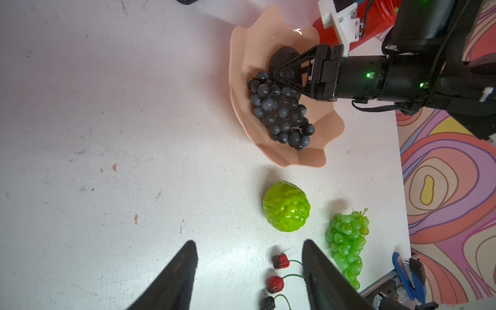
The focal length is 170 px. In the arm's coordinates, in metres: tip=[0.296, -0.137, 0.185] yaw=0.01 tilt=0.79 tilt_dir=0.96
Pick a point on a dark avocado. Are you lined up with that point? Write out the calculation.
Dark avocado: at (281, 56)
Spot straight below the gripper: (183, 208)
Gap right in the image ≈ 0.138 m
Gap up in the image ≈ 0.233 m
Image right, in the arm's axes = (cos(yaw), sin(yaw)) = (cos(0.01), sin(0.01)) = (1.000, 0.010)
Image up, in the arm's axes = (-sin(yaw), cos(yaw)) = (-0.010, 1.000)
Move = gap right × image right + gap up × image up = 0.138 × (1.000, 0.010) + 0.233 × (-0.010, 1.000) = (0.136, 0.234) m
Goal = tip + move = (0.296, -0.137) + (0.136, 0.234) = (0.432, 0.097) m
Length of the move = √(0.136² + 0.234²) = 0.271 m
Lined up (within 0.02 m)? 0.271 ≥ 0.02, so no
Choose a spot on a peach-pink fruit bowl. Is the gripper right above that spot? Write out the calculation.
Peach-pink fruit bowl: at (268, 35)
Spot straight below the gripper: (183, 208)
Gap right in the image ≈ 0.109 m
Gap up in the image ≈ 0.256 m
Image right, in the arm's axes = (cos(yaw), sin(yaw)) = (cos(0.01), sin(0.01)) = (1.000, 0.010)
Image up, in the arm's axes = (-sin(yaw), cos(yaw)) = (-0.010, 1.000)
Move = gap right × image right + gap up × image up = 0.109 × (1.000, 0.010) + 0.256 × (-0.010, 1.000) = (0.106, 0.257) m
Goal = tip + move = (0.296, -0.137) + (0.106, 0.257) = (0.402, 0.120) m
Length of the move = √(0.106² + 0.257²) = 0.278 m
Lined up (within 0.02 m)? 0.278 ≥ 0.02, so no
